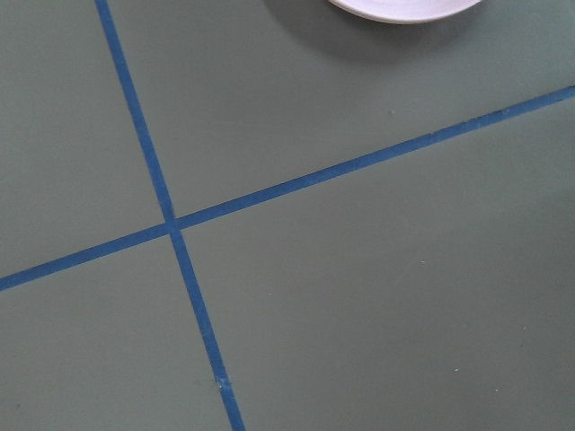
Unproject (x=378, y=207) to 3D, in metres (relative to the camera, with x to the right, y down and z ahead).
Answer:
(0.079, -0.009, 0.362)

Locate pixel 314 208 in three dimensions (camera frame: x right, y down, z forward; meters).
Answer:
(0.022, -0.008, 0.359)

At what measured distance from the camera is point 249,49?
1.200 feet

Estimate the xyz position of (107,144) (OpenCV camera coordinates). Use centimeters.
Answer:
(-15.3, -6.3, 35.5)

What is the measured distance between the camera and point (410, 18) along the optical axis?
0.35m

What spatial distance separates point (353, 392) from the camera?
350 millimetres

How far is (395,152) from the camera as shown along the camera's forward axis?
0.37 meters

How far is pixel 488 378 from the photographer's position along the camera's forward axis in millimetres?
356

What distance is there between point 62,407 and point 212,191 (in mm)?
213

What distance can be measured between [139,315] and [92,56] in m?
0.23

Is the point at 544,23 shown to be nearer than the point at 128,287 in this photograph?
No

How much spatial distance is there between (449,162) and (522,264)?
4.29 inches

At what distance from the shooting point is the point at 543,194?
370 millimetres

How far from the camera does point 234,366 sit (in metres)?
0.35

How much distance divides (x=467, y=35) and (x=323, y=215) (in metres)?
0.21

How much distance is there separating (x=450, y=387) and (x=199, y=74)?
34.5 centimetres

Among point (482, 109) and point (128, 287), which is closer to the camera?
point (128, 287)

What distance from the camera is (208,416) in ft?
1.13

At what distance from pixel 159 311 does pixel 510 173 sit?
326mm

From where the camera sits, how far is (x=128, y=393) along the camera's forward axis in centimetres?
34.1

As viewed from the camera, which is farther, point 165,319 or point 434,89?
point 434,89
